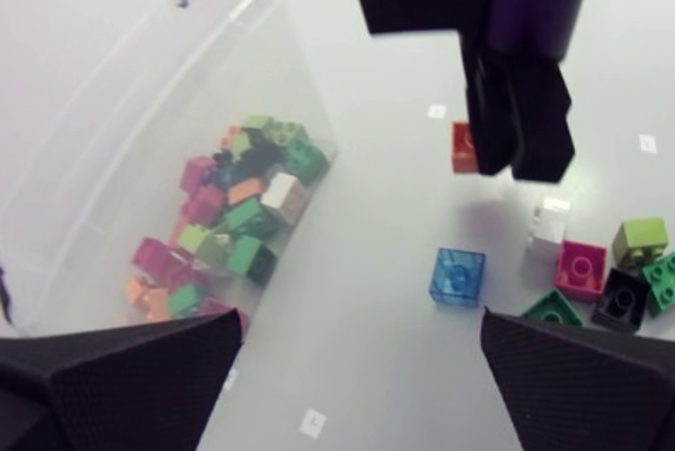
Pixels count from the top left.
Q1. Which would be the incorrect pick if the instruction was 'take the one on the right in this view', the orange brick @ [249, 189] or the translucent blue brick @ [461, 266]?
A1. the orange brick

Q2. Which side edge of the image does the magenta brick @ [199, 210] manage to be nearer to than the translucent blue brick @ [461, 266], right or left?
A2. left

